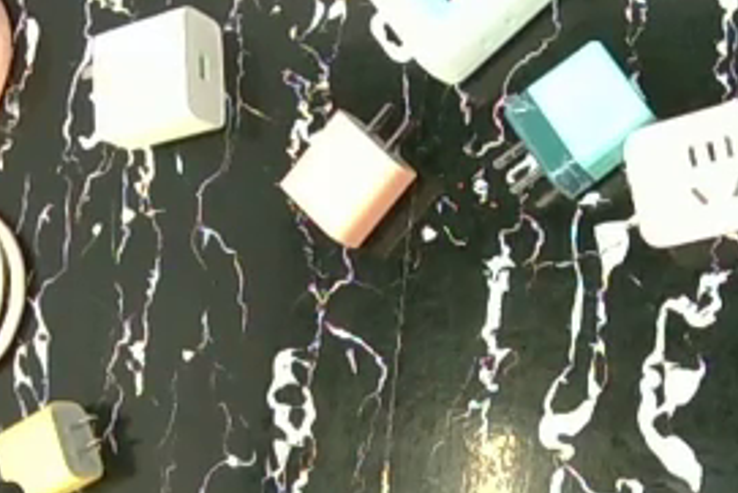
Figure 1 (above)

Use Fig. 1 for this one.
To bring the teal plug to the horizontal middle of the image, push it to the left.
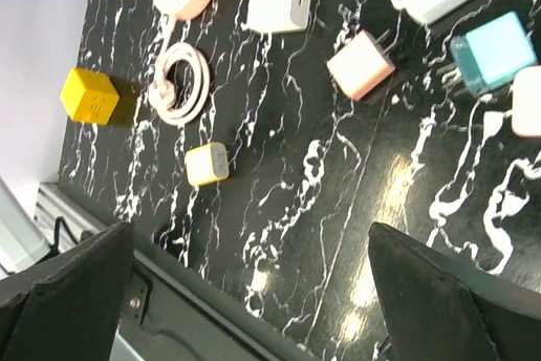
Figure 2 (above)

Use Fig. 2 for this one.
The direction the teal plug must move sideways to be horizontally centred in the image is left.
